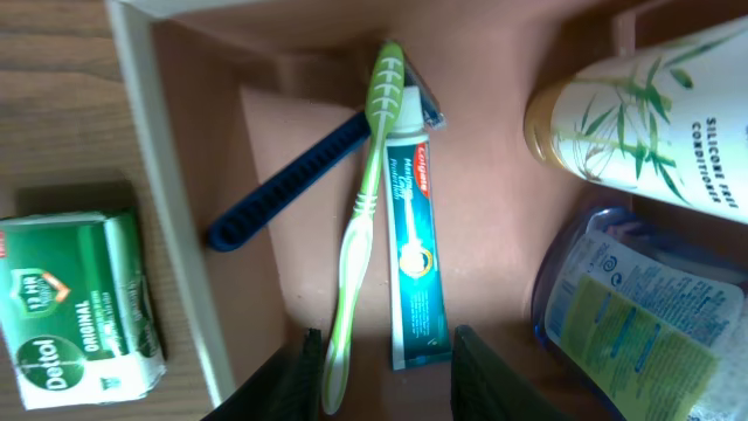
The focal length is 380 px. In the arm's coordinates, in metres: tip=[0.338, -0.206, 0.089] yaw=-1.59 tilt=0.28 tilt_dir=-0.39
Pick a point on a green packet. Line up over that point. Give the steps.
Green packet: pixel (78, 331)
Spot straight below the gripper: (355, 240)
Gap right in the image ~ -0.119 m
Gap up in the image ~ -0.030 m
Image right, in the arm's axes = (cos(yaw), sin(yaw)) = (cos(-1.59), sin(-1.59)) = (-0.019, -1.000)
Image up, in the arm's axes = (-sin(yaw), cos(yaw)) = (1.000, -0.019)
Move = gap right * image right + gap up * image up = -0.119 * (-0.019, -1.000) + (-0.030) * (1.000, -0.019) = (-0.028, 0.120) m
Target = tip + move = (0.338, -0.206) + (-0.028, 0.120) = (0.310, -0.086) m
Length of the move = sqrt((-0.028)**2 + 0.120**2) = 0.123 m
Lined up already (within 0.02 m)? 0.123 >= 0.02, so no
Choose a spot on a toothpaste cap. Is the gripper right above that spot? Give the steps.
Toothpaste cap: pixel (409, 124)
Spot straight below the gripper: (355, 240)
Gap right in the image ~ 0.023 m
Gap up in the image ~ 0.056 m
Image right, in the arm's axes = (cos(yaw), sin(yaw)) = (cos(-1.59), sin(-1.59)) = (-0.019, -1.000)
Image up, in the arm's axes = (-sin(yaw), cos(yaw)) = (1.000, -0.019)
Move = gap right * image right + gap up * image up = 0.023 * (-0.019, -1.000) + 0.056 * (1.000, -0.019) = (0.056, -0.024) m
Target = tip + move = (0.338, -0.206) + (0.056, -0.024) = (0.394, -0.230) m
Length of the move = sqrt(0.056**2 + (-0.024)**2) = 0.061 m
Lined up (within 0.02 m)? 0.061 >= 0.02, so no
